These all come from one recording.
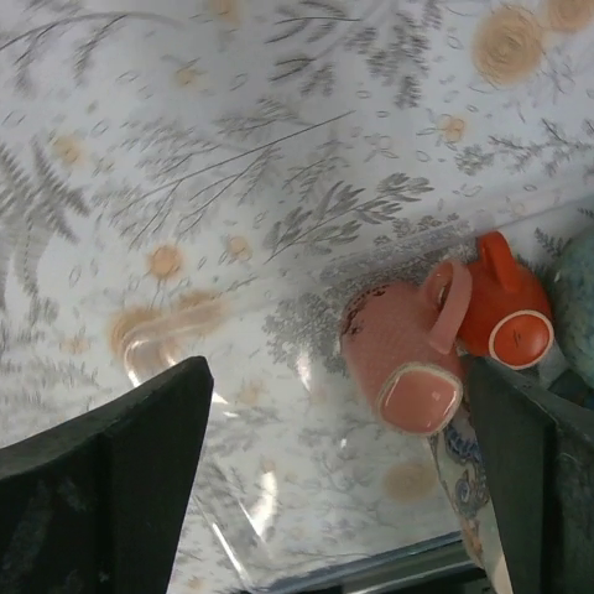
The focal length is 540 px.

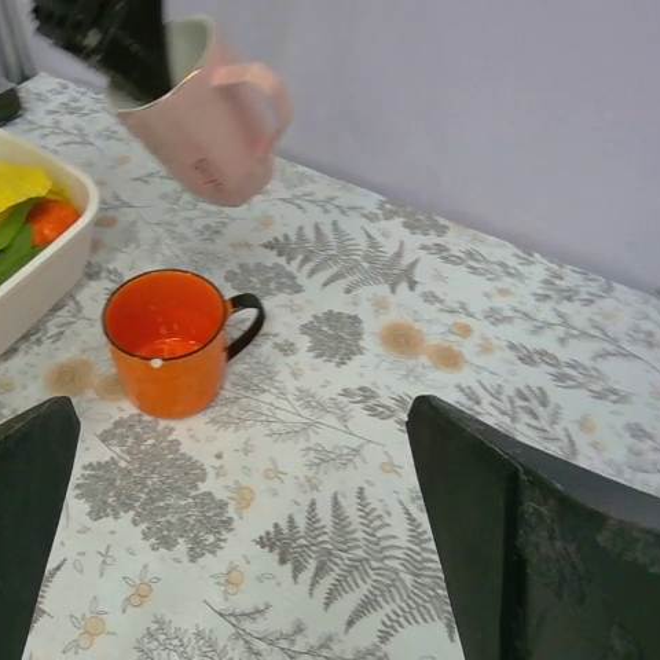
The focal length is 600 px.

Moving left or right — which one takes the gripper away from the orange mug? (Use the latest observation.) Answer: right
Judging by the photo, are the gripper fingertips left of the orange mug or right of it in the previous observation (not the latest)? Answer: left
